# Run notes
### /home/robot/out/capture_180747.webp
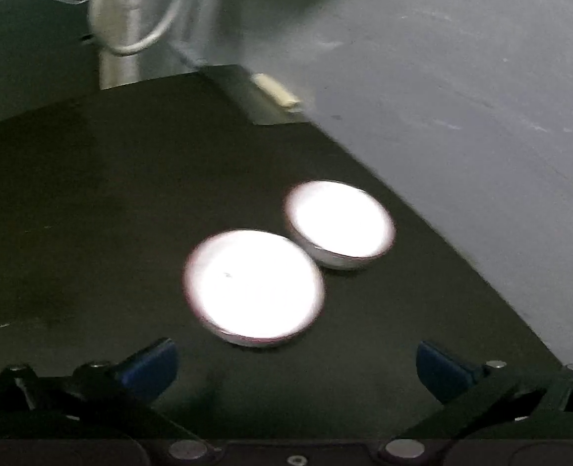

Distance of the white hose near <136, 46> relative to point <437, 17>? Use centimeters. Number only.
50.6
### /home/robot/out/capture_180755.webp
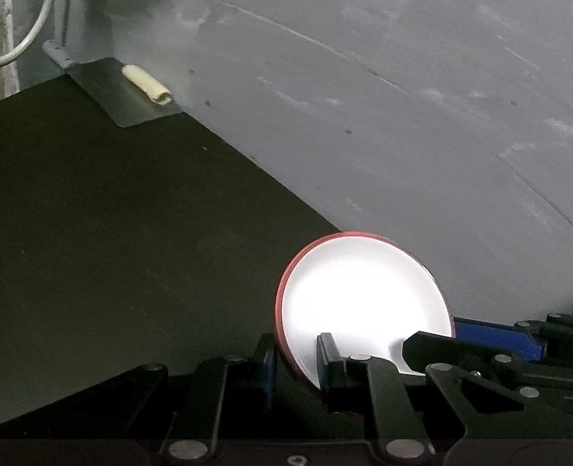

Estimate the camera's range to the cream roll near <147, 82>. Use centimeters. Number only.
39.6
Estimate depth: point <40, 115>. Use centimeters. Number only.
34.3
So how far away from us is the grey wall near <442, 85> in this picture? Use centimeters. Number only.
22.4
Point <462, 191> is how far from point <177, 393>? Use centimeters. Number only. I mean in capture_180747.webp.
31.3
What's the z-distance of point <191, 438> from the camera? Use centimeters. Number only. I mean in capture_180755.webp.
5.9
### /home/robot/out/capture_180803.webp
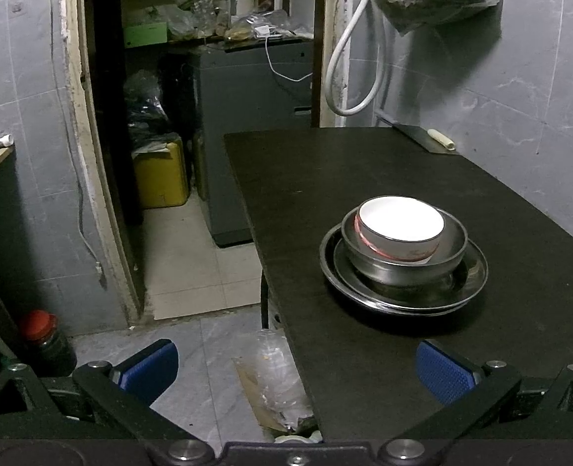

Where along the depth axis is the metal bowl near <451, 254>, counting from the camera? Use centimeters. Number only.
32.1
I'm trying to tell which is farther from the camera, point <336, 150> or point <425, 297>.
point <336, 150>
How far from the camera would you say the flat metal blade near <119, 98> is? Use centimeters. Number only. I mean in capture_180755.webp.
38.7
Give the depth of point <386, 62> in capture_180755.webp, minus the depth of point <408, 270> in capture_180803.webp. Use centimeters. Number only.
-6.9
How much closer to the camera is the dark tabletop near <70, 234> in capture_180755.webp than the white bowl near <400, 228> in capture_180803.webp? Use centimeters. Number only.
6.8
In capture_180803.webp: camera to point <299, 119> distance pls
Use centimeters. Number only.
145.7
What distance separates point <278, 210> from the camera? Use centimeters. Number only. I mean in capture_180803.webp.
49.7
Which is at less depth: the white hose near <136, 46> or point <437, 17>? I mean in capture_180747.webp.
point <437, 17>
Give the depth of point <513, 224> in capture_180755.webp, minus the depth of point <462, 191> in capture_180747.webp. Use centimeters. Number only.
-10.4
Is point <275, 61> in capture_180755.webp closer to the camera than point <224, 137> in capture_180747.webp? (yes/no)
Yes
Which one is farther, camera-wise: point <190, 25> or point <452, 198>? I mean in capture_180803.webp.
point <190, 25>
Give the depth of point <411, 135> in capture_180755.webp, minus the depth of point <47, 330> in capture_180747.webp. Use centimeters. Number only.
4.7
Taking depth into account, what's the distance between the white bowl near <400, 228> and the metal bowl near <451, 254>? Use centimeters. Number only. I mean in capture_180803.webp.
5.6
